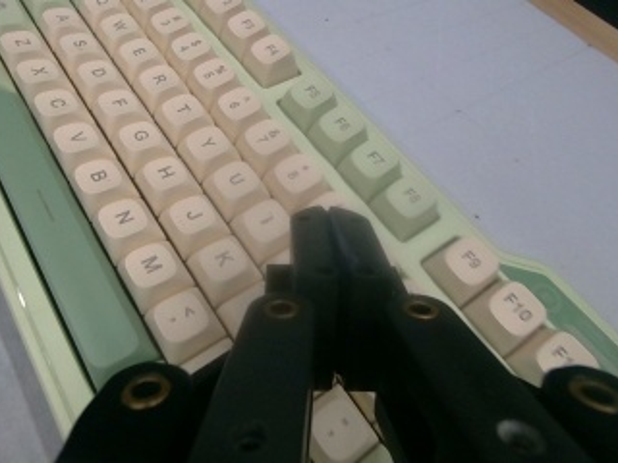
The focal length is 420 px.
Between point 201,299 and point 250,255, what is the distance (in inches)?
0.83

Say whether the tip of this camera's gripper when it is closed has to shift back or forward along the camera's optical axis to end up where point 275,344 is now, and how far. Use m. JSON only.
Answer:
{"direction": "back", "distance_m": 0.049}

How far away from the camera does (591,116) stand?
0.259m

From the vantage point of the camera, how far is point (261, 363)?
6.0cm

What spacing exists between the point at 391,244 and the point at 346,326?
0.069m

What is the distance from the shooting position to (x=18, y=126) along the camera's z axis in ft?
0.460

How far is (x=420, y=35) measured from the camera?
0.272m

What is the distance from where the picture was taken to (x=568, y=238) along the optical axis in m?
0.203

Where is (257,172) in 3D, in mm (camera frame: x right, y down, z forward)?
(-18, -21, 149)

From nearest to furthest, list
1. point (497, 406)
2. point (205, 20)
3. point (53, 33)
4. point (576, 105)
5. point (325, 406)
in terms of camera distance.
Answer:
point (497, 406), point (325, 406), point (53, 33), point (205, 20), point (576, 105)

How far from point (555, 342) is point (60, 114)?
0.576 feet

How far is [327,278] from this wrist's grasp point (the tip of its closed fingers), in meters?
0.034

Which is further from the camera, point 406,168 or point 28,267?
point 406,168

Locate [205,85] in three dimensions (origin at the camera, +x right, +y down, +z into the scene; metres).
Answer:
(-0.040, -0.056, 0.160)

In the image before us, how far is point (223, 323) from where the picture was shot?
0.120 metres

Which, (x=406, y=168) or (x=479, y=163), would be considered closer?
(x=406, y=168)

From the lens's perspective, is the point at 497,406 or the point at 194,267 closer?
the point at 497,406

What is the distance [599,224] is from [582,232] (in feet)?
0.043

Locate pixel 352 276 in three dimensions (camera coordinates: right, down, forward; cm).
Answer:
(0.8, 0.8, 7.7)

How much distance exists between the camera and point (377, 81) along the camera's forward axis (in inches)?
9.37

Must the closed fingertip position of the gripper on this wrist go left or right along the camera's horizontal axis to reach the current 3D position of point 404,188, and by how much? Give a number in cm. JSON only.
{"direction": "right", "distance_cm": 2.9}

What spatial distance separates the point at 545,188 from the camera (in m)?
0.218

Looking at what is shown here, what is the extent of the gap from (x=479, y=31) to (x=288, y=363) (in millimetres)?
300

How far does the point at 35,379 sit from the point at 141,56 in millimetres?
124

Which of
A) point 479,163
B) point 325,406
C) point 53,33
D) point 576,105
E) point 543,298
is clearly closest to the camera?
point 325,406

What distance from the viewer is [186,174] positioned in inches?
5.55

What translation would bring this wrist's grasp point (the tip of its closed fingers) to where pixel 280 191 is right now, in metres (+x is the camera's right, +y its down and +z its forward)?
(-0.013, -0.020, 0.030)
